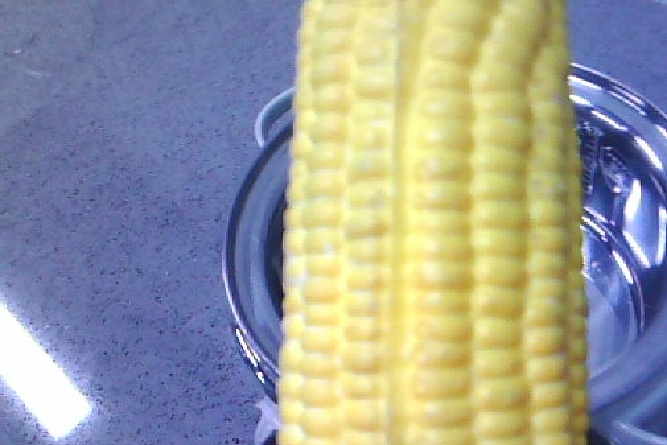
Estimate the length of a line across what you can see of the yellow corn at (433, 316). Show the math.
Real size ≈ 4.1 cm
Opposite edges: (284, 316), (584, 316)
Size in pixels = 584 - 284 = 300 px
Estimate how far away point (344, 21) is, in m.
0.087
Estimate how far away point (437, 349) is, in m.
0.078
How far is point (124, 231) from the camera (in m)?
0.523
